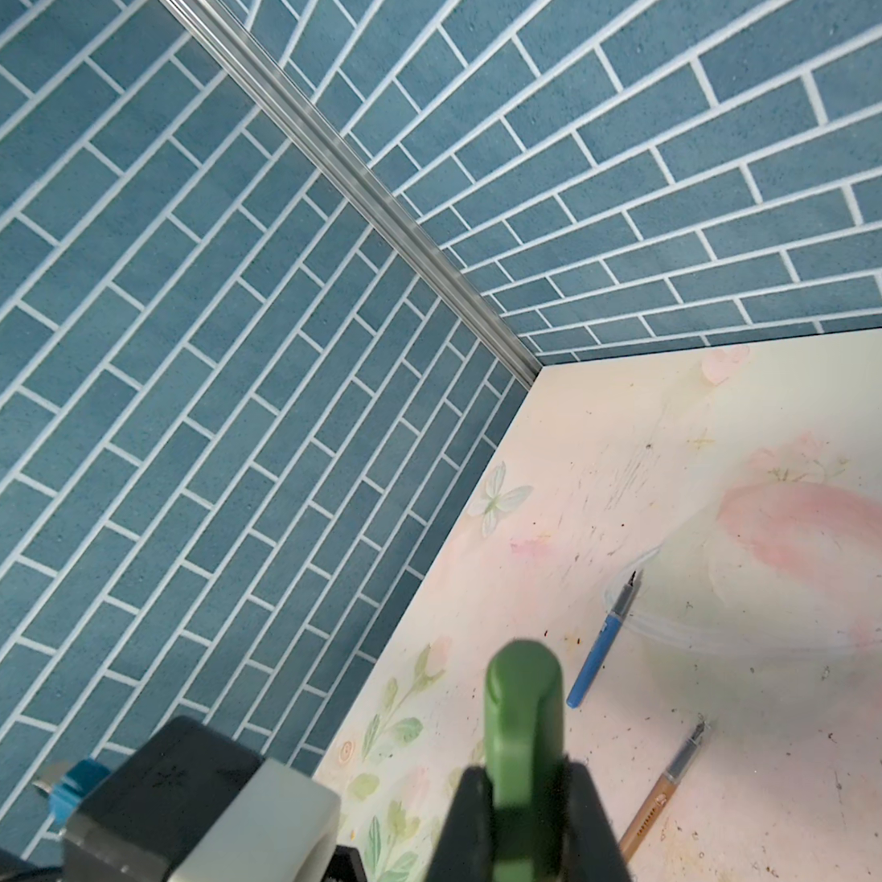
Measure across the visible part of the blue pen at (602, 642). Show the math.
Actual size ≈ 12.5 cm
Opposite edges: (570, 706), (638, 572)
Apparent size = sqrt((638 - 570)^2 + (706 - 572)^2) = 150 px
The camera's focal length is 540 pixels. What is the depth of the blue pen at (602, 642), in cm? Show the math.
Distance from the camera = focal length * actual size / apparent size = 540 * 12.5 / 150 = 45.0 cm
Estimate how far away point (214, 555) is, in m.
0.628
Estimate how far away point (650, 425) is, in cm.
59.3
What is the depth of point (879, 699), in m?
0.327
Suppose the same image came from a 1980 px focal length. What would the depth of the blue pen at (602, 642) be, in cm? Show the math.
Distance from the camera = focal length * actual size / apparent size = 1980 * 12.5 / 150 = 165.0 cm
